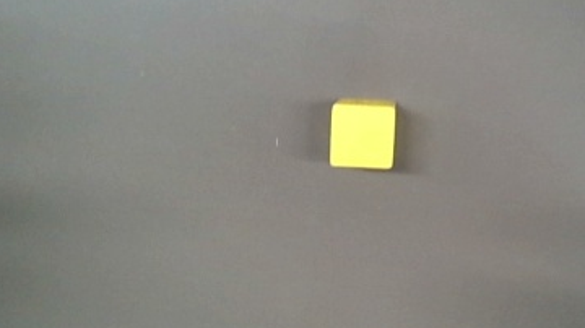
Would you mind estimating how wide the yellow block is?
Approximately 5cm.
Report the depth value at the yellow block.
Looks like 49cm.
